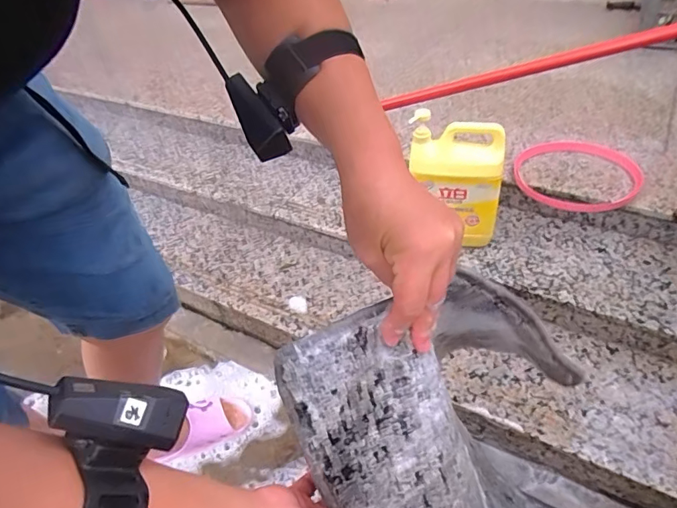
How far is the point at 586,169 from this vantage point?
101.2 cm

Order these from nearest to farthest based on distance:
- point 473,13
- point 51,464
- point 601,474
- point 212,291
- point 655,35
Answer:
point 51,464 → point 601,474 → point 212,291 → point 655,35 → point 473,13

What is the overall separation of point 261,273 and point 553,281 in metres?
0.620

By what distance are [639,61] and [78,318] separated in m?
1.562

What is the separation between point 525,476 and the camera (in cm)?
78.6

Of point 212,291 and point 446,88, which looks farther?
point 446,88

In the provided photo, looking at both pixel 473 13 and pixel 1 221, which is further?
pixel 473 13

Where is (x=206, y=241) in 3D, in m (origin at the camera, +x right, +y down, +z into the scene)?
(-0.332, -0.031, 1.193)

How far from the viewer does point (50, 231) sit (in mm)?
485

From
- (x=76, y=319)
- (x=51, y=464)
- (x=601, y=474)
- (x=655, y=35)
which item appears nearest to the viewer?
(x=51, y=464)

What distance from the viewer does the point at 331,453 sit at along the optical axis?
0.350 meters

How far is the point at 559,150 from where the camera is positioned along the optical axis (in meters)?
1.079

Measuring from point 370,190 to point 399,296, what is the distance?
74 mm

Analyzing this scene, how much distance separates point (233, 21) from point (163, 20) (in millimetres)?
1623

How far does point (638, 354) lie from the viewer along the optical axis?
32.43 inches

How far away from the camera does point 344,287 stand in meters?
1.033

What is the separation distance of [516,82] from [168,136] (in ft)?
3.439

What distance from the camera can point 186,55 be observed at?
173.5 cm

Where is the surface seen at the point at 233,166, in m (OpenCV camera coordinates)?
(-0.289, -0.240, 1.309)

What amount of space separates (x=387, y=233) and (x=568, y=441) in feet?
2.013

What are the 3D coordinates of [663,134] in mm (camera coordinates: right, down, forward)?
(744, -274, 1068)

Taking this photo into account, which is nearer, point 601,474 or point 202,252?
point 601,474

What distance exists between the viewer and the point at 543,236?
0.978 metres
